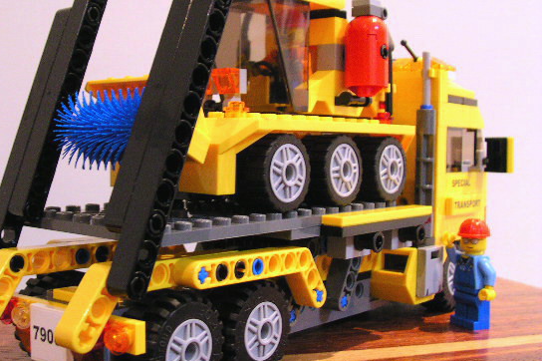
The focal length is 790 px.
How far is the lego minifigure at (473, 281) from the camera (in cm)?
31.2
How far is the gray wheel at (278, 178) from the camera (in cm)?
24.8
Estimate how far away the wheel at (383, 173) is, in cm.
29.6
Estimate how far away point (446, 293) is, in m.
0.335
